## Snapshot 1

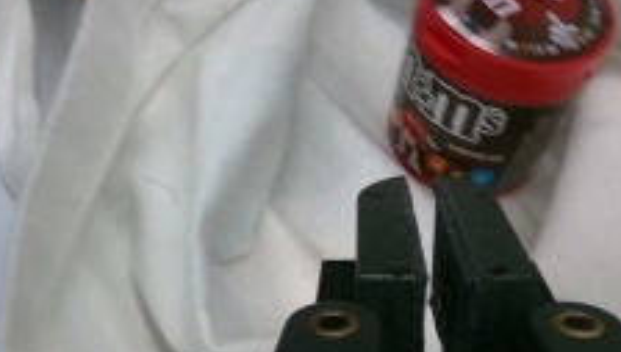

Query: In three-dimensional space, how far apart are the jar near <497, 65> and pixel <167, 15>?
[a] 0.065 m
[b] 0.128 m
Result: [b]
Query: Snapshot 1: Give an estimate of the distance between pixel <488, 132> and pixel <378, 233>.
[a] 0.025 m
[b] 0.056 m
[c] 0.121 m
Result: [c]
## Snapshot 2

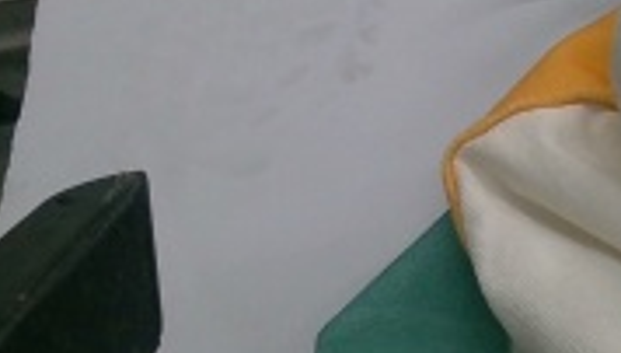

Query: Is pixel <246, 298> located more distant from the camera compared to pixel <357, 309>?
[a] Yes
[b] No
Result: [a]
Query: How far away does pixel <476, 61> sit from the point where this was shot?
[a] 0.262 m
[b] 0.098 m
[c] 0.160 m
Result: [a]
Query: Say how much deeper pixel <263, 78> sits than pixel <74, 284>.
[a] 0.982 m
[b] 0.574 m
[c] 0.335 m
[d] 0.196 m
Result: [d]
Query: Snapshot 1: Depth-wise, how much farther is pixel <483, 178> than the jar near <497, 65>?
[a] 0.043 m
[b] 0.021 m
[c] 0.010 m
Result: [a]
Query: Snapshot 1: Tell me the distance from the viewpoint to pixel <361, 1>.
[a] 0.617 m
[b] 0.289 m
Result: [b]
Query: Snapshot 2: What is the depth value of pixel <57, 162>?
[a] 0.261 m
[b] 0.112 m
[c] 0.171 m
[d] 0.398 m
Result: [a]
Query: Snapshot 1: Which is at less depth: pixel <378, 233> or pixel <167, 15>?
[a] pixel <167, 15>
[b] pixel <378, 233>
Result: [b]
